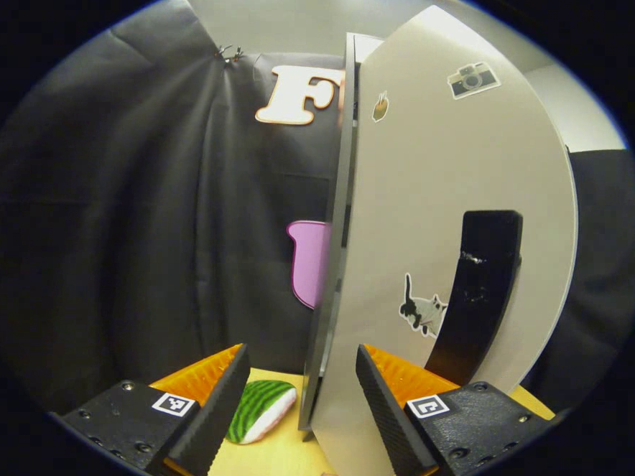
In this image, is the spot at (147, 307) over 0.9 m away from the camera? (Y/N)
N
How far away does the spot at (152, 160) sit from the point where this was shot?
0.433 m
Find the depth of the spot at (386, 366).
0.104 m
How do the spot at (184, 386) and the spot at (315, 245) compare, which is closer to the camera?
The spot at (184, 386)
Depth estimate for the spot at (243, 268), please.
0.688 m
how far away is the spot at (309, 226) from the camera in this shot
0.678 m
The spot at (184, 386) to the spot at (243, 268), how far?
0.640 m
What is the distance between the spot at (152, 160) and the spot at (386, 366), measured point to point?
0.633 m
